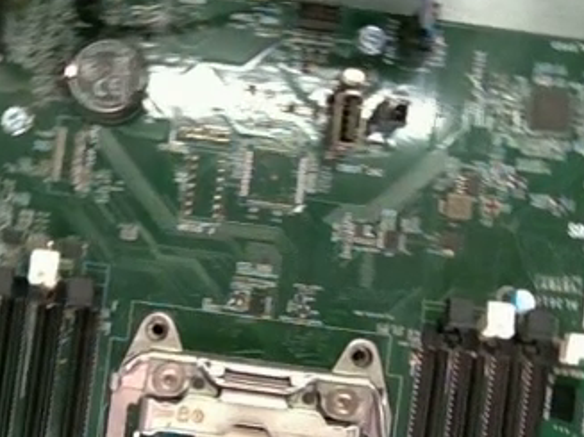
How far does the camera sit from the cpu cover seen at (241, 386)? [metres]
Approximately 0.184 m
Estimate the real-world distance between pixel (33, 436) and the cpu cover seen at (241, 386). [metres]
Approximately 0.057 m
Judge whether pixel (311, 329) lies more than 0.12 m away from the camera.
Yes
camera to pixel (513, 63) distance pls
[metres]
Approximately 0.212 m
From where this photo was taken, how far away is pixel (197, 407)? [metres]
Approximately 0.180 m
